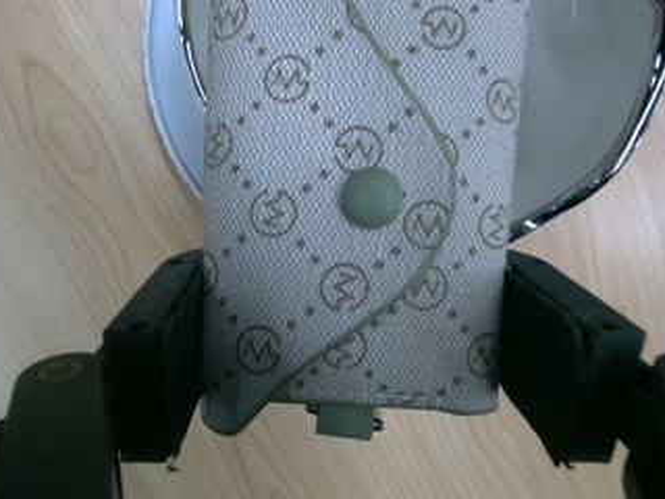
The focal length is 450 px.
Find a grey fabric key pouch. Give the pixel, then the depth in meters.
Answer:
(360, 208), 0.079 meters

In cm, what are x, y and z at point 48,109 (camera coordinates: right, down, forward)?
(-10.9, -5.4, 16.7)

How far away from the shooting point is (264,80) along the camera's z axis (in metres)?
0.077

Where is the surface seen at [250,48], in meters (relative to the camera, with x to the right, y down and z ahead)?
(-0.014, -0.035, 0.077)

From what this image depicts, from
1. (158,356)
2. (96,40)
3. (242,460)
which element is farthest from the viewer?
(242,460)

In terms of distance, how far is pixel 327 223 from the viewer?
80 millimetres

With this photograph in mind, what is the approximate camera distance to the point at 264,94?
7.8cm

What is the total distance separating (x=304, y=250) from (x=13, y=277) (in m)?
0.152

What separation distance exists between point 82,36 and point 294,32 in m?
0.134

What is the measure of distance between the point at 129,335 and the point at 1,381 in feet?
0.521

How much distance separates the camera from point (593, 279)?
0.265m

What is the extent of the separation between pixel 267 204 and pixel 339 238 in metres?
0.014

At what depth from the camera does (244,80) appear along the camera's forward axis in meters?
0.077

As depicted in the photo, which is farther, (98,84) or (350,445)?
(350,445)

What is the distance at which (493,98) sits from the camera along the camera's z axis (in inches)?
3.16

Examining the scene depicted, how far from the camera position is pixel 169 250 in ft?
0.620

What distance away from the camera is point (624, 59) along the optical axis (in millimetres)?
123

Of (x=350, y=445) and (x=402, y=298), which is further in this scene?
(x=350, y=445)
